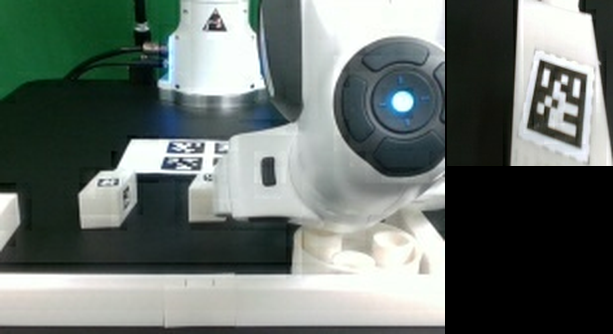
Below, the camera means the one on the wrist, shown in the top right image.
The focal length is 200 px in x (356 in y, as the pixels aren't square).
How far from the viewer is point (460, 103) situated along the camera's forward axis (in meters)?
0.131

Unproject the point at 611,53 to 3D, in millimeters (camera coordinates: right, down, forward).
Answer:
(58, -12, 143)

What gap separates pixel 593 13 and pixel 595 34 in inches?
0.52

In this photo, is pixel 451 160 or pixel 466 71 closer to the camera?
pixel 451 160

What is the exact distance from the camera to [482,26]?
15.6cm

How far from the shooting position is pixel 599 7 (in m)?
0.161

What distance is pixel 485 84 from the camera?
0.136m

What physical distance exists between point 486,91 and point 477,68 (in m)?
0.014

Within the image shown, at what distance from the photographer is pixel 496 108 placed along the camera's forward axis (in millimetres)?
129

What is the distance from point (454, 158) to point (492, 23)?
0.211 feet

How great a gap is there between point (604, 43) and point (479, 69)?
8.8 cm

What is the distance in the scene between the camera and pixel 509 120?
0.410ft

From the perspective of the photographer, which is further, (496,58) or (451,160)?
(496,58)

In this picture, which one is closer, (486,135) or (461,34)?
(486,135)

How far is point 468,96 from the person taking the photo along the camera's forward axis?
5.22 inches

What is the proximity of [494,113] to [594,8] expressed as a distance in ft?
0.300

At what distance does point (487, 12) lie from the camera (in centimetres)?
16.2

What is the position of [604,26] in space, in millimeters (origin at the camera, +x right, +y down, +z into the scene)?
(57, -24, 153)

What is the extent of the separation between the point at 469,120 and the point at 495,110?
0.015 m

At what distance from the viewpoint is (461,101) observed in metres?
0.131

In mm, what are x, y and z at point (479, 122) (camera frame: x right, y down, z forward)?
(-30, 13, 125)
